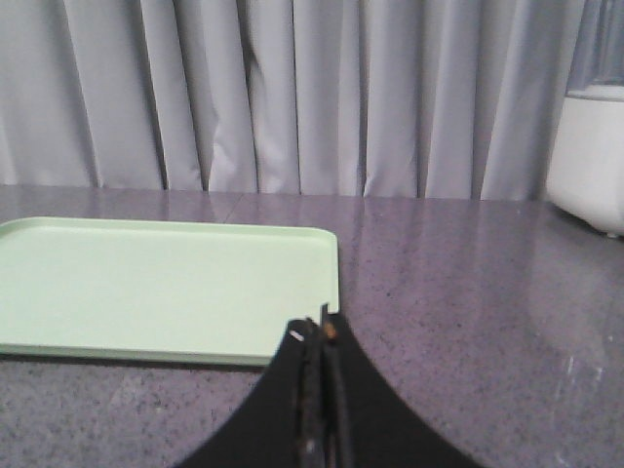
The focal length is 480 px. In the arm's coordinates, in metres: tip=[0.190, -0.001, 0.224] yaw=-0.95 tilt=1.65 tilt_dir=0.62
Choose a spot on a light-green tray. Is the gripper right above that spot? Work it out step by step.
Light-green tray: pixel (157, 287)
Spot straight below the gripper: below the picture
Error right in the picture: about -0.140 m
Error up in the picture: about 0.282 m
Picture right, in the arm's axes = (cos(yaw), sin(yaw)) = (cos(-0.95), sin(-0.95)) = (0.582, -0.813)
Picture up, in the arm's axes = (-sin(yaw), cos(yaw)) = (0.813, 0.582)
Move = error right * picture right + error up * picture up = -0.140 * (0.582, -0.813) + 0.282 * (0.813, 0.582) = (0.148, 0.278) m
New position = tip + move = (0.190, -0.001) + (0.148, 0.278) = (0.338, 0.277) m
Length of the move = sqrt(0.148^2 + 0.278^2) = 0.315 m
Lined up (within 0.02 m)? 0.315 >= 0.02, so no
